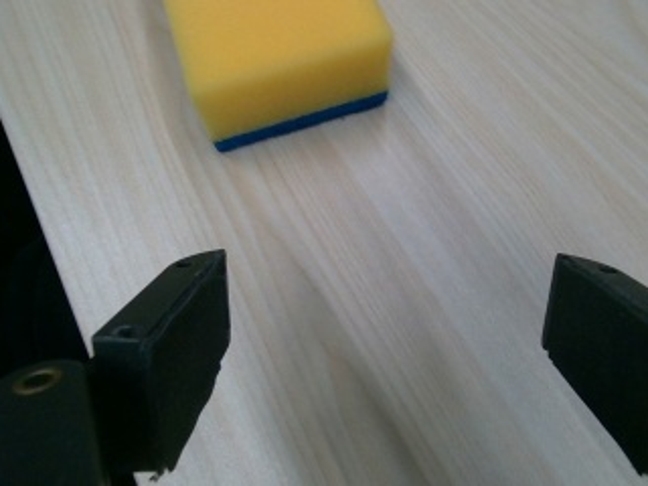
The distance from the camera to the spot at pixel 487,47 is 7.1 inches.
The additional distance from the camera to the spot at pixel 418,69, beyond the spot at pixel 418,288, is 1.2 inches.
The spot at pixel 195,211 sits 6.3 inches from the camera.
